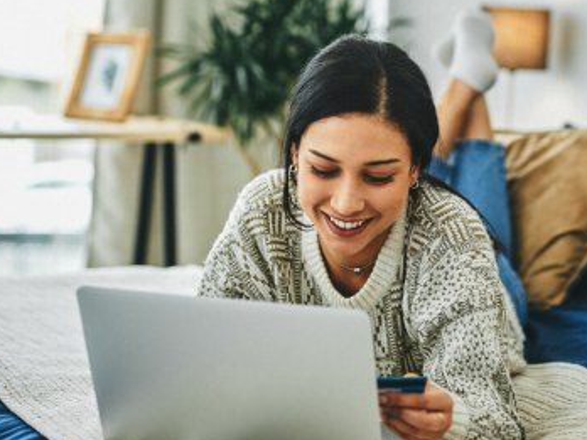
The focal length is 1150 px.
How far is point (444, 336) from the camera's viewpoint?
1521 mm

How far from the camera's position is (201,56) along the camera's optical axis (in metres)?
4.25

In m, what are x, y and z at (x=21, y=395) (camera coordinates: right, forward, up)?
(-0.38, 1.62, -0.25)

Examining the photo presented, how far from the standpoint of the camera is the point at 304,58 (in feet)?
14.0

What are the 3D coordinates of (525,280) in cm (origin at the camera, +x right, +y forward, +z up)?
(50, 245, -13)

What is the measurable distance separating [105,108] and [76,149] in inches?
31.8

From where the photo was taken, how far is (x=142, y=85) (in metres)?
4.60

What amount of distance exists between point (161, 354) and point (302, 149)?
39 cm

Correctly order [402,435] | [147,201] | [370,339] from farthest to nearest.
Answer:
[147,201], [402,435], [370,339]

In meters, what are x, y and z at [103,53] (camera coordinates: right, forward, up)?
(-0.66, 4.06, 0.58)

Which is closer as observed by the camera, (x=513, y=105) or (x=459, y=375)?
(x=459, y=375)

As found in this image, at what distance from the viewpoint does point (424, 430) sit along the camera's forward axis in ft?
4.42

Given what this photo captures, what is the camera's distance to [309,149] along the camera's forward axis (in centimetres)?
152

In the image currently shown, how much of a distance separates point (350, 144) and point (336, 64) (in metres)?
0.14

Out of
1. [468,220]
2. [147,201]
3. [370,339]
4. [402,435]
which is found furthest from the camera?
[147,201]

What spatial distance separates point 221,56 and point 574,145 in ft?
6.30

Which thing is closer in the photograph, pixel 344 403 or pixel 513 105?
pixel 344 403

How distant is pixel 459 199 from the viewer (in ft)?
5.57

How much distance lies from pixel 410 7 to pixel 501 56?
3.63ft

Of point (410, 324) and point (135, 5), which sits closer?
point (410, 324)

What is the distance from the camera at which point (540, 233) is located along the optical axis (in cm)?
248

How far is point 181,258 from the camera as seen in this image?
15.6 feet

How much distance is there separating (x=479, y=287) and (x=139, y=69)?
2595mm
